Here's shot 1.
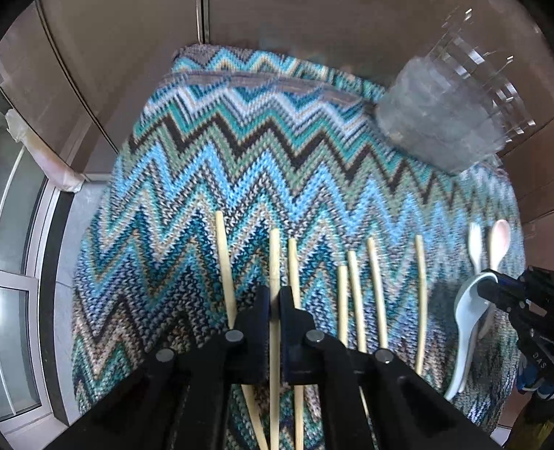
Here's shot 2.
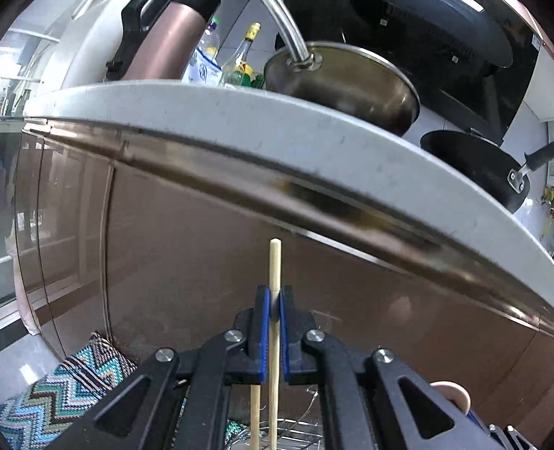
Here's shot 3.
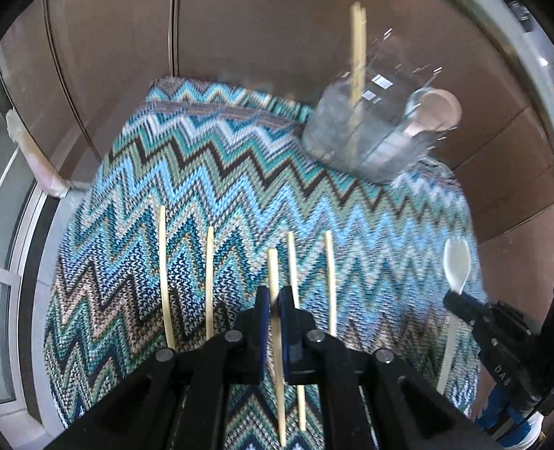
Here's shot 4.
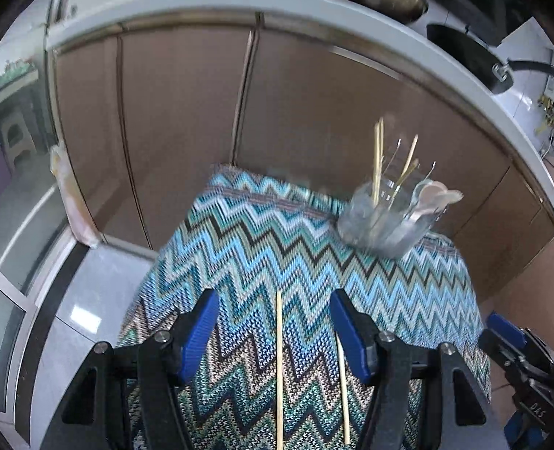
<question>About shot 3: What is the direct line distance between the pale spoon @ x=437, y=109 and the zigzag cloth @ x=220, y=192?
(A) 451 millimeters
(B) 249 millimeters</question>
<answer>B</answer>
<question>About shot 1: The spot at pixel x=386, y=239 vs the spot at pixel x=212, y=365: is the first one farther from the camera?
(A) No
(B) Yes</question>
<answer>B</answer>
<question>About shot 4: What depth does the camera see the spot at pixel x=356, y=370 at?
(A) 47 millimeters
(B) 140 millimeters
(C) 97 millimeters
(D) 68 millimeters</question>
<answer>D</answer>
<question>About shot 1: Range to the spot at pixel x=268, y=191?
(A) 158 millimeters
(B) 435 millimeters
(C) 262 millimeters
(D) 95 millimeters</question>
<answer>A</answer>
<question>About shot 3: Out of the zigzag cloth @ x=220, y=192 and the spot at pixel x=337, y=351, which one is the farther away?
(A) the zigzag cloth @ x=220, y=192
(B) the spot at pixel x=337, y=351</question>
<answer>A</answer>
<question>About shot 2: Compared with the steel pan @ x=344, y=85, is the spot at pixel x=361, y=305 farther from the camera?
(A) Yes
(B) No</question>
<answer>B</answer>
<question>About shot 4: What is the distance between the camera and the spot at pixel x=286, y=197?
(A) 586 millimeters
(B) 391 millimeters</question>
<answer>B</answer>
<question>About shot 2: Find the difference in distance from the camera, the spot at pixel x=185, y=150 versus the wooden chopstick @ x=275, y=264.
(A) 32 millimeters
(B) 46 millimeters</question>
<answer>A</answer>
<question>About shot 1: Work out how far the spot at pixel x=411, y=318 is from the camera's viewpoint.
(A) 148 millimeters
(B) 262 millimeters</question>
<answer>A</answer>
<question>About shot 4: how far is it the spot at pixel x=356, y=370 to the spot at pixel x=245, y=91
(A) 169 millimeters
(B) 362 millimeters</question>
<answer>B</answer>
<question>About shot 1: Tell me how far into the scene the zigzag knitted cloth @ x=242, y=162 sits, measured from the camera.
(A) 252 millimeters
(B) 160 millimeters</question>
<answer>B</answer>
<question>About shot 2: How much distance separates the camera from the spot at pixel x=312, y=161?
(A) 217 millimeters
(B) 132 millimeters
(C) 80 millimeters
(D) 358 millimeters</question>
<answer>B</answer>
